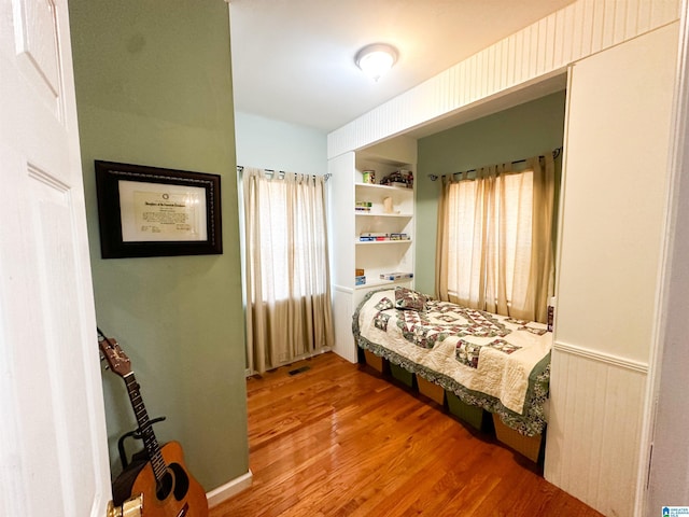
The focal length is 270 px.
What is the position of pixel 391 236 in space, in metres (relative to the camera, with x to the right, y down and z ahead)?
(0.58, -0.27, 3.34)

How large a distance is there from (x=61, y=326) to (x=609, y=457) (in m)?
2.17

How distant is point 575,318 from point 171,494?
208 cm

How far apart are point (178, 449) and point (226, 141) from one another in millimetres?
1484

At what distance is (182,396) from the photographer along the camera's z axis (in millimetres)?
1334

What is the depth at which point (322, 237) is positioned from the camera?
3086 mm

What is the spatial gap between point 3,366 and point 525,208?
3.02m

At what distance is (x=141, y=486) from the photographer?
102cm

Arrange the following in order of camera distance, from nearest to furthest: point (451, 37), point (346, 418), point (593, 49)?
point (593, 49), point (451, 37), point (346, 418)

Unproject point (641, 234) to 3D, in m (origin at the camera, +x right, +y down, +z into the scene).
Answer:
(1.34, -0.11, 1.22)

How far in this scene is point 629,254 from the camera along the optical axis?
1261 mm

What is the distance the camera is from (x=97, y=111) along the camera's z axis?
107 cm

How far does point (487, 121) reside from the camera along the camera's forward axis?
2738 mm

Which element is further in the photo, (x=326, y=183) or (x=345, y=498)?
(x=326, y=183)

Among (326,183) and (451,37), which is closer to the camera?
(451,37)

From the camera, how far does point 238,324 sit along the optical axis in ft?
4.88

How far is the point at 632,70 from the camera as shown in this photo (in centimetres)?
121

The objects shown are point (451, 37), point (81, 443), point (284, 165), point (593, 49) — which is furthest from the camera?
point (284, 165)

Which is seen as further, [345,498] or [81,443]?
[345,498]

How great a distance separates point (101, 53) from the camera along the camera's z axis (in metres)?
1.07

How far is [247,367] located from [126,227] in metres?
2.00

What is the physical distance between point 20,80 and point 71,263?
11.9 inches

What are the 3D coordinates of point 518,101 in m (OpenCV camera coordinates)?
(1.55, -1.40, 2.43)
